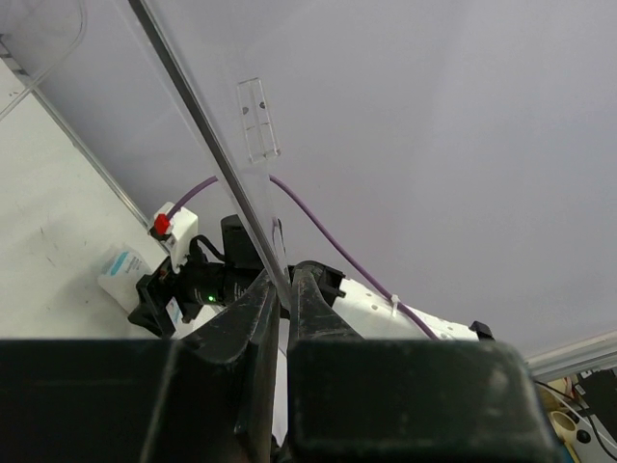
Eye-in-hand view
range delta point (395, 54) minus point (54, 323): 0.101 m
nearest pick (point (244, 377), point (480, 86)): Point (244, 377)
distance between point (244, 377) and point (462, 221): 0.674 m
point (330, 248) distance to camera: 0.726 m
